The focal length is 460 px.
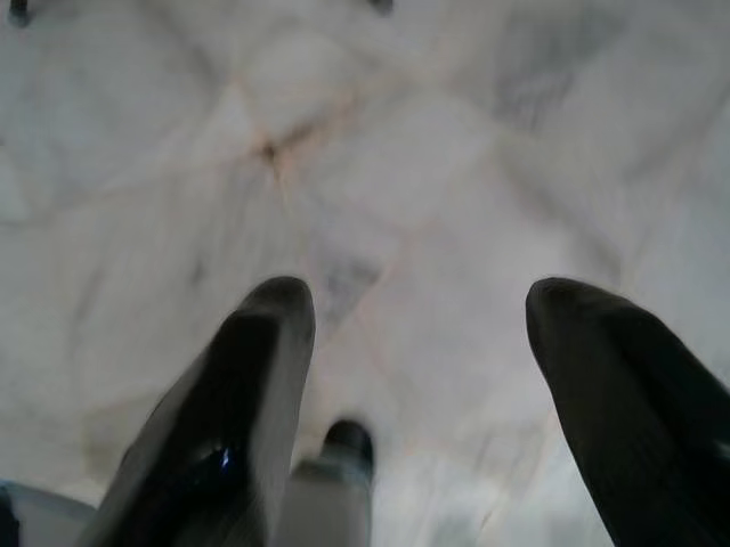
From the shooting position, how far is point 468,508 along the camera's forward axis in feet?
1.98

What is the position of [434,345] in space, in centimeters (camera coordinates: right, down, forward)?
(9.7, 11.0, 65.1)

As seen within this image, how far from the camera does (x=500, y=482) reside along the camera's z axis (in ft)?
1.99

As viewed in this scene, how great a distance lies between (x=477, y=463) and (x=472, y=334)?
0.17m

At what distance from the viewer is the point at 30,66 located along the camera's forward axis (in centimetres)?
86.1

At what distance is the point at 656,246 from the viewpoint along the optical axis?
0.67m

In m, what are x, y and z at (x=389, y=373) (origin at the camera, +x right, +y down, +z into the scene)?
(0.034, 0.148, 0.647)

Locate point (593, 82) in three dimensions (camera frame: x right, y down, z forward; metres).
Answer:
(0.399, -0.325, 0.800)

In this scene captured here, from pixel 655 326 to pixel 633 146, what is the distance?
0.82 metres

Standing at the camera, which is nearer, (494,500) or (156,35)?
(494,500)

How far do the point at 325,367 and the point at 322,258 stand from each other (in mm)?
161

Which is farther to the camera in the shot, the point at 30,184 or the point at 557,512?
the point at 30,184

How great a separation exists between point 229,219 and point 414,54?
1.429ft

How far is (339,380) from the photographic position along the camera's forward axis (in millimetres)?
650

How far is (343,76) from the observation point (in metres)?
0.81

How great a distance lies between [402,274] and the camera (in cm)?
67.7

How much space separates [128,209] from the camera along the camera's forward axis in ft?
2.60

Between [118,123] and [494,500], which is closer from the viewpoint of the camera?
[494,500]

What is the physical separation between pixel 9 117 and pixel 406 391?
871 millimetres

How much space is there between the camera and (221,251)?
2.358ft

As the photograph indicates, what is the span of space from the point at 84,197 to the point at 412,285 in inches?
23.73
